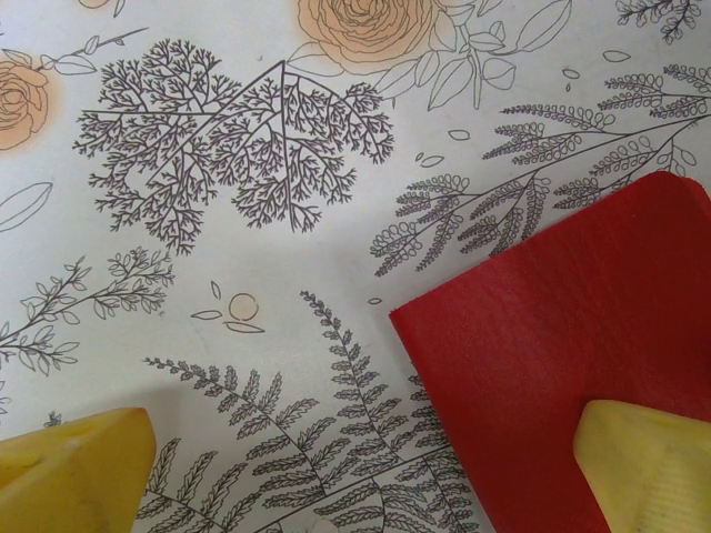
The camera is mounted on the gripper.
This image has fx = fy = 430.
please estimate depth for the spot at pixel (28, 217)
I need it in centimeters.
11.6 centimeters

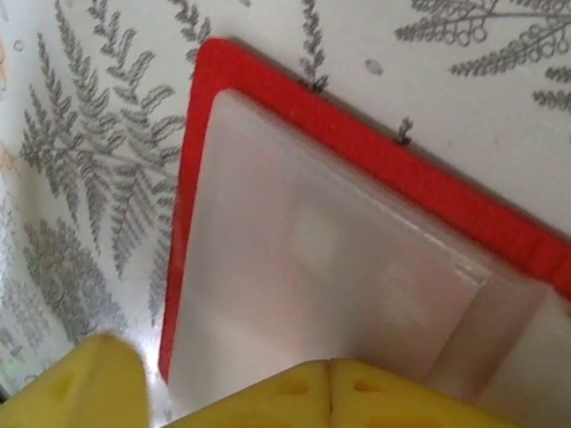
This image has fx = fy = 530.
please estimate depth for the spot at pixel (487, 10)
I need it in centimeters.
6.6 centimeters

